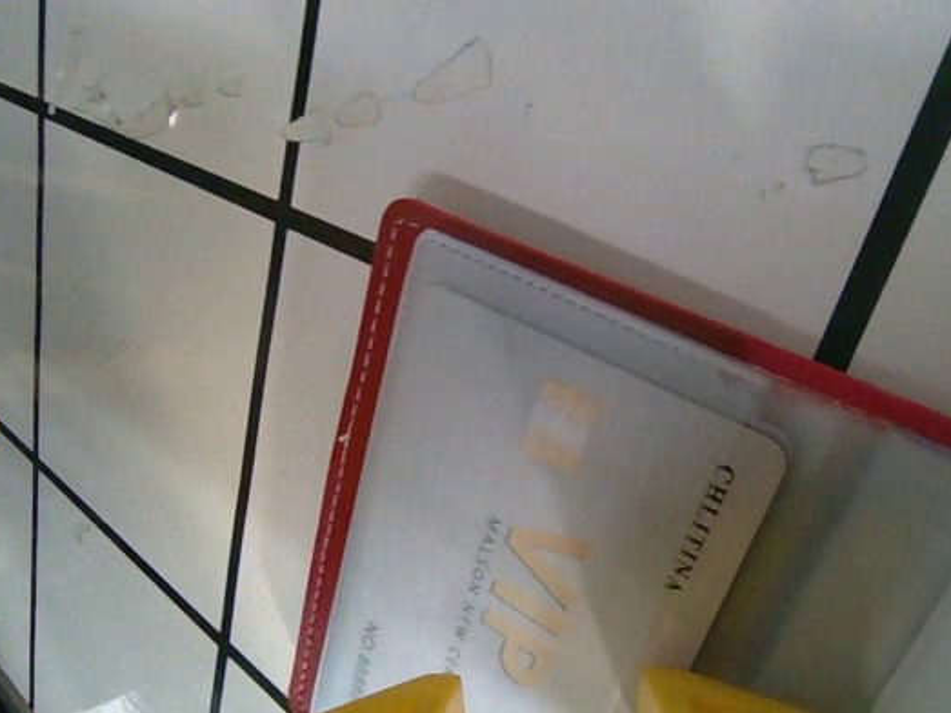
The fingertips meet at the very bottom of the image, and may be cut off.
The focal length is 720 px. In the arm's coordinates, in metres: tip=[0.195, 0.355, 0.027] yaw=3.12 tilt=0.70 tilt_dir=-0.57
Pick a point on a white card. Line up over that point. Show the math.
White card: pixel (550, 546)
Spot straight below the gripper: (568, 694)
Gap right in the image ≈ -0.001 m
Gap up in the image ≈ 0.020 m
Image right, in the arm's axes = (cos(yaw), sin(yaw)) = (cos(3.12), sin(3.12)) = (-1.000, 0.022)
Image up, in the arm's axes = (-sin(yaw), cos(yaw)) = (-0.022, -1.000)
Move = gap right · image right + gap up · image up = -0.001 · (-1.000, 0.022) + 0.020 · (-0.022, -1.000) = (0.001, -0.020) m
Target = tip + move = (0.195, 0.355) + (0.001, -0.020) = (0.196, 0.335) m
Length of the move = √(0.001² + (-0.020)²) = 0.02002 m
Lined up before the move (within 0.02 m)? 0.02002 ≥ 0.02, so no
